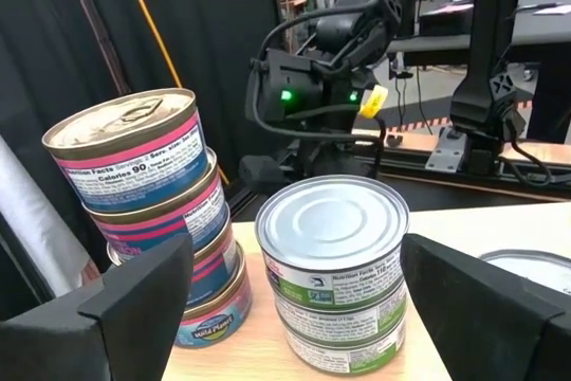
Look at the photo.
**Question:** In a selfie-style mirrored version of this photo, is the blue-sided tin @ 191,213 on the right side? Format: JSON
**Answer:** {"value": "yes"}

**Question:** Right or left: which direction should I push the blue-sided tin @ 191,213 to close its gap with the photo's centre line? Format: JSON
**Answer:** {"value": "right"}

